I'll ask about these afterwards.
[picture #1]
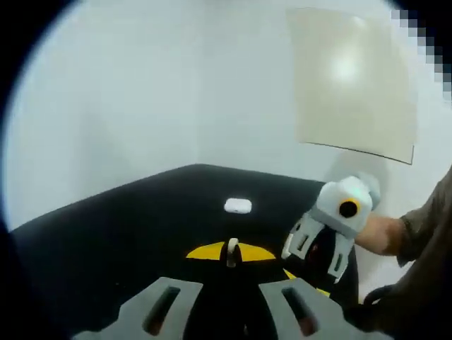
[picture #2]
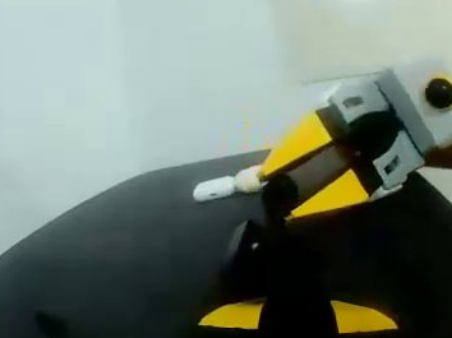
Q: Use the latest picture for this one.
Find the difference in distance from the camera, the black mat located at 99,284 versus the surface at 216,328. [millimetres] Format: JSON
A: {"estimate_mm": 124}
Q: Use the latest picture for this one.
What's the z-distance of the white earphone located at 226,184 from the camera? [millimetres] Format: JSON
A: {"estimate_mm": 367}
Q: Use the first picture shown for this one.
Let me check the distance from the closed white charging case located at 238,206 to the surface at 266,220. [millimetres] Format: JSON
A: {"estimate_mm": 70}
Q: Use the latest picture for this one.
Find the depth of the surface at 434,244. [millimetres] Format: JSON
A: {"estimate_mm": 132}
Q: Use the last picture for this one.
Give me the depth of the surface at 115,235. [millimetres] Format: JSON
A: {"estimate_mm": 319}
